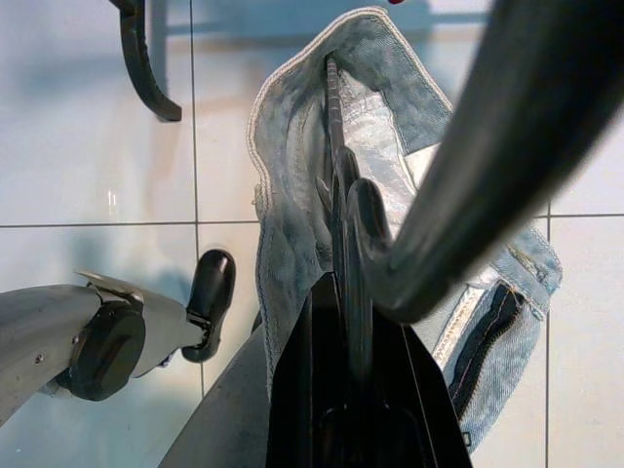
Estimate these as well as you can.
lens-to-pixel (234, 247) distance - 64.1 cm.
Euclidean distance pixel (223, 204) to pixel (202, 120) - 14.2 cm.
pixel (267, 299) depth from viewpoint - 11.2 cm.
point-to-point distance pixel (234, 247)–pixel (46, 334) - 37.9 cm.
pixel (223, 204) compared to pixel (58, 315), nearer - Pixel (58, 315).
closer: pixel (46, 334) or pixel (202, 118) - Pixel (46, 334).
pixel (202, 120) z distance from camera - 63.6 cm.
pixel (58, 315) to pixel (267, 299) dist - 25.0 cm.
